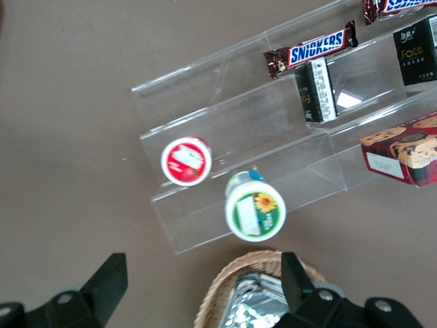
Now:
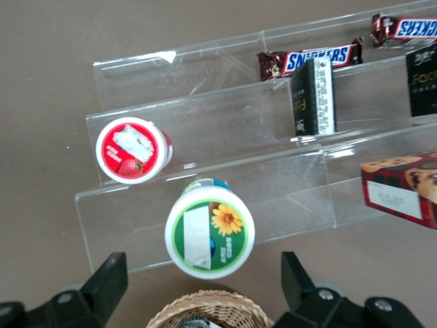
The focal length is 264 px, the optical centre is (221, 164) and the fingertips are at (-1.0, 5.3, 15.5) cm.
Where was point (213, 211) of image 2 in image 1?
[255, 198]
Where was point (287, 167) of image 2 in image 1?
[302, 151]
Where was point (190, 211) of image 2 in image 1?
[240, 201]
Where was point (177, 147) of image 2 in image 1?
[214, 148]
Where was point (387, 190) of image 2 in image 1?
[380, 159]
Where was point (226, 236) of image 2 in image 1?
[266, 213]
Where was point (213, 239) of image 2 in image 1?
[258, 216]
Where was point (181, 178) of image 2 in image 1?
[224, 173]
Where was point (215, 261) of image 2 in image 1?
[262, 229]
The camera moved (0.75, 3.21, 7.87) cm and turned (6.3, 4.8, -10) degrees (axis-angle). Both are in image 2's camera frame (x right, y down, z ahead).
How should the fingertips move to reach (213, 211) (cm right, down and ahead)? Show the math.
Same point in image 1: (255, 198)
Lens distortion: small
With the camera's turn undone = (255, 198) rotated by (-6.3, -4.8, 10) degrees = (224, 231)
Parallax in y = 231 − 211 = 20 px
Pixels from centre = 231 − 164 = 67 px
Depth = (focal length × move down − pixels from centre × move ahead) ÷ parallax = (264 × 3.21 − 67 × 7.87) ÷ 20 = (847.44 − 527.29) ÷ 20 = 320.15 ÷ 20 = 16.0 cm
Right of the camera = (x − centre x) × depth ÷ focal length = (213 − 221) × 16.0 ÷ 264 = -0.5 cm
Down from the camera = (y − centre y) × depth ÷ focal length = (211 − 164) × 16.0 ÷ 264 = 2.8 cm
Offset = (right, down, depth) − fingertips = (-0.5, 2.8, 16.0) − (-1.0, 5.3, 15.5) = (0.5, -2.5, 0.5) cm
Between the fingers? no
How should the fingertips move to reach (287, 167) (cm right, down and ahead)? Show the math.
Same point in image 1: (302, 151)
Lens distortion: small
With the camera's turn undone = (302, 151) rotated by (-6.3, -4.8, 10) degrees = (277, 192)
Parallax in y = 192 − 167 = 25 px
Pixels from centre = 192 − 164 = 28 px
Depth = (focal length × move down − pixels from centre × move ahead) ÷ parallax = (264 × 3.21 − 28 × 7.87) ÷ 25 = (847.44 − 220.36) ÷ 25 = 627.08 ÷ 25 = 25.1 cm
Right of the camera = (x − centre x) × depth ÷ focal length = (287 − 221) × 25.1 ÷ 264 = 6.3 cm
Down from the camera = (y − centre y) × depth ÷ focal length = (167 − 164) × 25.1 ÷ 264 = 0.3 cm
Offset = (right, down, depth) − fingertips = (6.3, 0.3, 25.1) − (-1.0, 5.3, 15.5) = (7.3, -5.0, 9.6) cm
Between the fingers? no
